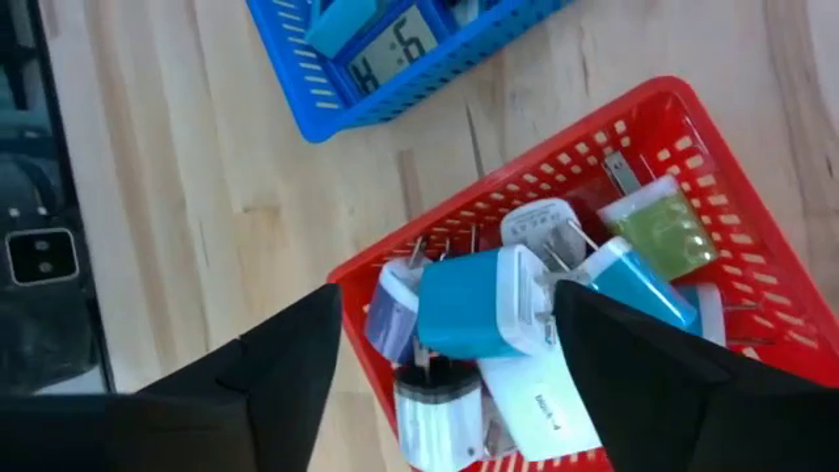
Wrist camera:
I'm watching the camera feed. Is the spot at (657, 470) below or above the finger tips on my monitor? below
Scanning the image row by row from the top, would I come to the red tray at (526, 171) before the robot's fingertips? yes
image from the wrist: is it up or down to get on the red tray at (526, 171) up
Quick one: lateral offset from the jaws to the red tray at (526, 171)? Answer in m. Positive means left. -0.028
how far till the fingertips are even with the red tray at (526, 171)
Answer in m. 0.055
